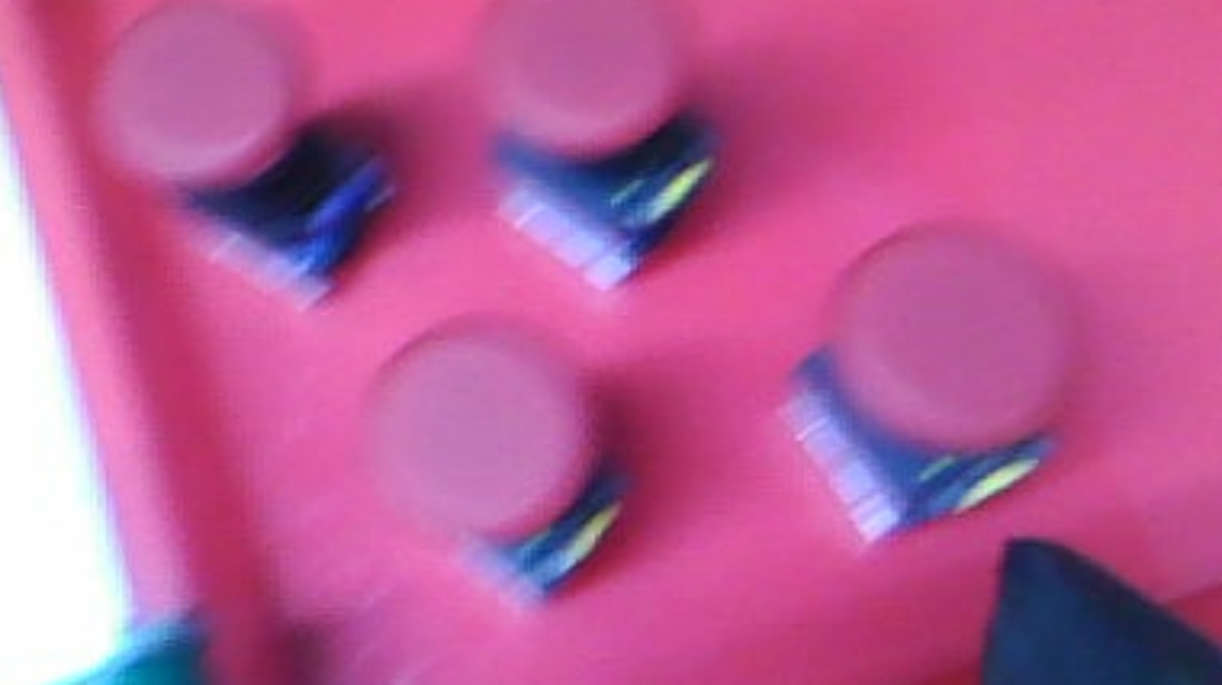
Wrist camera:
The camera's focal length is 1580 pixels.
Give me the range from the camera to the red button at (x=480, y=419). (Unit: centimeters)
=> I'd say 25.6 centimeters.
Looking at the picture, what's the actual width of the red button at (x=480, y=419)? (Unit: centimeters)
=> About 3.6 centimeters.
